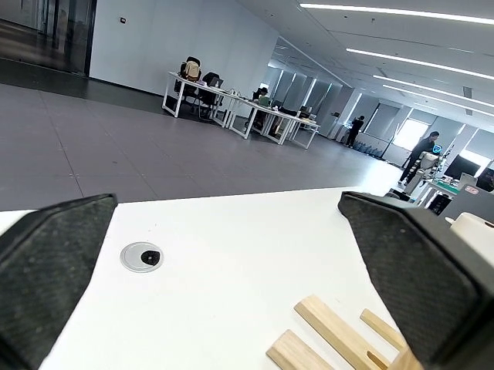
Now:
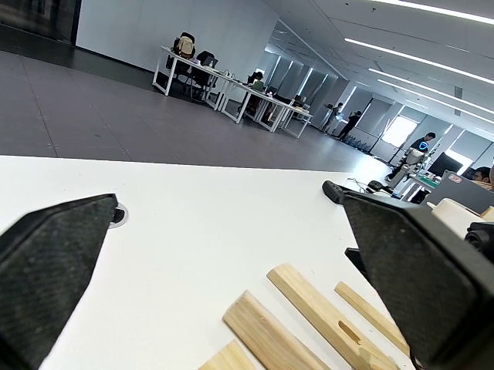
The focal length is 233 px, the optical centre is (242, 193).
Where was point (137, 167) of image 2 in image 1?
[164, 206]
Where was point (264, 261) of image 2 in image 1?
[289, 292]
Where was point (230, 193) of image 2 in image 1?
[249, 222]
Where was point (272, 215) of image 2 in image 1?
[292, 241]
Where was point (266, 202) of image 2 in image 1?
[284, 227]
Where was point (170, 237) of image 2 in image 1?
[202, 275]
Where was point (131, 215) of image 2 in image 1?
[165, 256]
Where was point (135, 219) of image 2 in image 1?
[169, 260]
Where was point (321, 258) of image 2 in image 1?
[344, 284]
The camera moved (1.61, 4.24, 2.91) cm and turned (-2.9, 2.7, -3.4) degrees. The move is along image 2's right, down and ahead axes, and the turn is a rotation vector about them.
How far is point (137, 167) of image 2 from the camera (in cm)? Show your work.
In image 1: (164, 206)
Lens distortion: small
Corrected for the turn = (164, 206) rotated by (2.9, -2.7, 3.4) degrees = (151, 189)
Shift in y = 189 - 167 = 22 px
Pixels from centre = 189 - 193 = -4 px
Depth = (focal length * move down - pixels from centre * move ahead) / shift = (233 * 4.24 - (-4) * 2.91) / 22 = (987.92 - (-11.64)) / 22 = 999.56 / 22 = 45.4 cm
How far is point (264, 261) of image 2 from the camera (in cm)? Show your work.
In image 1: (289, 292)
Lens distortion: small
Corrected for the turn = (289, 292) rotated by (2.9, -2.7, 3.4) degrees = (271, 280)
Shift in y = 280 - 261 = 19 px
Pixels from centre = 280 - 193 = 87 px
Depth = (focal length * move down - pixels from centre * move ahead) / shift = (233 * 4.24 - 87 * 2.91) / 19 = (987.92 - 253.17) / 19 = 734.75 / 19 = 38.7 cm
